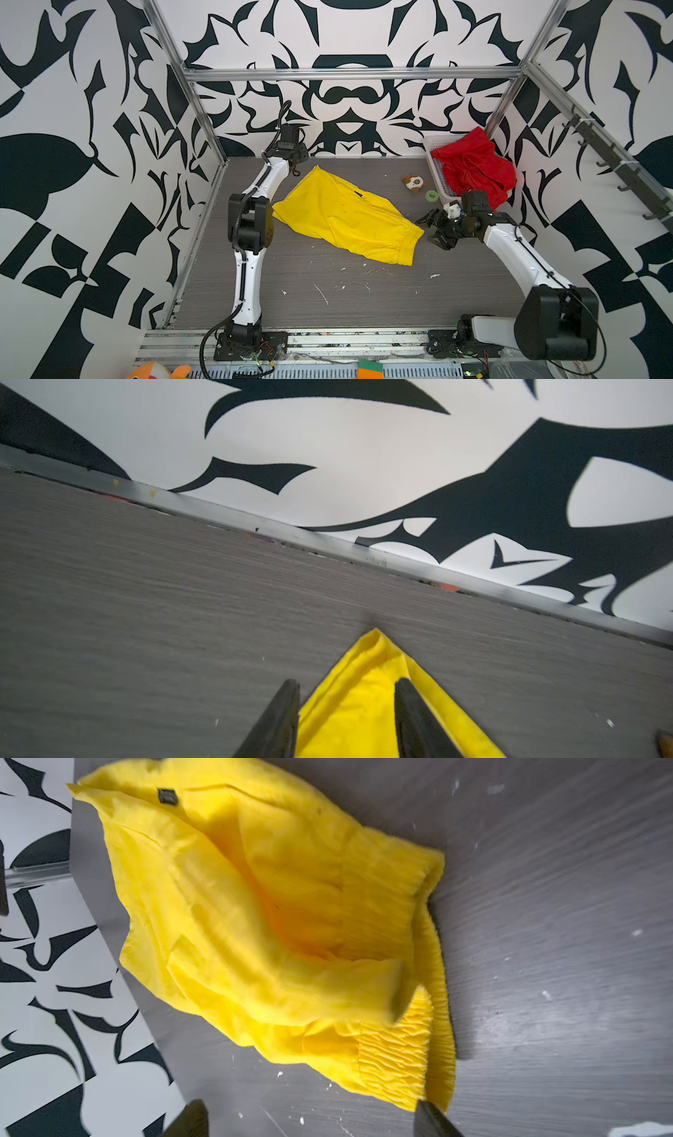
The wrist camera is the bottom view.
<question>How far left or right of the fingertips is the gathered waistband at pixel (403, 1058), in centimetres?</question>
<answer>5.6 to the right</answer>
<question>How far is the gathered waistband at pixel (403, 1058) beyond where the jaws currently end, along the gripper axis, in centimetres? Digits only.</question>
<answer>7.0</answer>
